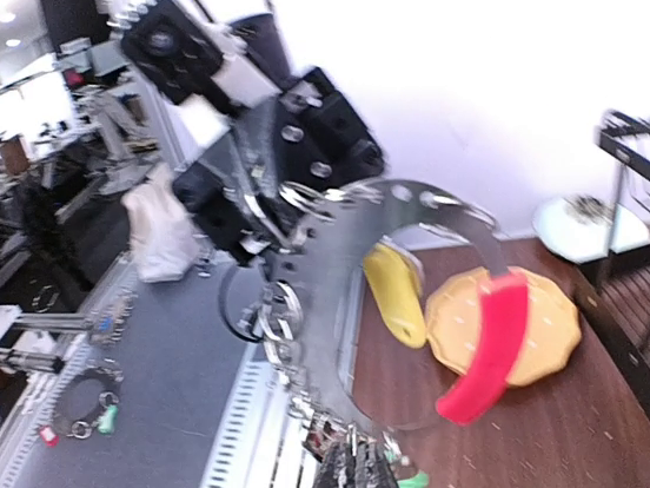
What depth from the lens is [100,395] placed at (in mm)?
523

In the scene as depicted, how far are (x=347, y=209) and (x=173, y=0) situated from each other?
0.122 m

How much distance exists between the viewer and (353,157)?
0.630 feet

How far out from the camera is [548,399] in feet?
1.205

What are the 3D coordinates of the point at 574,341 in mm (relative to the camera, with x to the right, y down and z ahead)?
(291, 115, 397)

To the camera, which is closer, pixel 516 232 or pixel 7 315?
pixel 516 232

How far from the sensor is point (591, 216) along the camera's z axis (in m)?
0.580

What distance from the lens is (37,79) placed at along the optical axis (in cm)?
299.0

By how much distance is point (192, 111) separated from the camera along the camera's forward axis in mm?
189

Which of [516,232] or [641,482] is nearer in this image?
[641,482]

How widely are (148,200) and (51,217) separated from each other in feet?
5.193

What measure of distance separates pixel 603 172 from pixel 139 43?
28.32 inches

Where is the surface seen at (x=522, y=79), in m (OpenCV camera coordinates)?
(0.302, -0.256, 0.531)

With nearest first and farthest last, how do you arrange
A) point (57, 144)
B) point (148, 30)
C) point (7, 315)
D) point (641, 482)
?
1. point (148, 30)
2. point (641, 482)
3. point (7, 315)
4. point (57, 144)

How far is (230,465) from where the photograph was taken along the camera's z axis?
40.1 cm

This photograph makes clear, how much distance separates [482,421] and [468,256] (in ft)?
0.959

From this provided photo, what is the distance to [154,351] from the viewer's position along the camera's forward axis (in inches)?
23.13

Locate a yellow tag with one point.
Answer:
(393,295)
